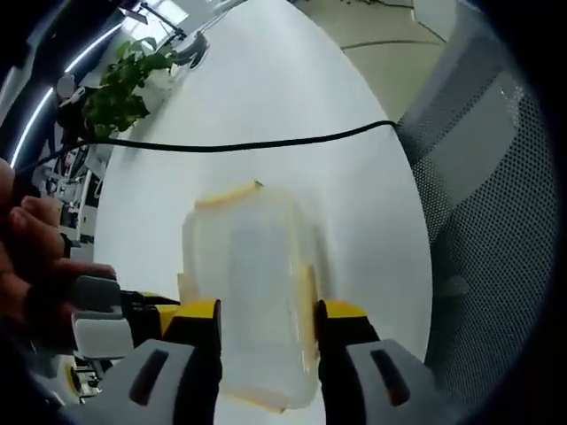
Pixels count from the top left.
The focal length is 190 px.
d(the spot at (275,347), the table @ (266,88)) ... 14.4 inches
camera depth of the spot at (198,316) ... 3.3 inches
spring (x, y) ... Spring not found
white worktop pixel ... (354,212)
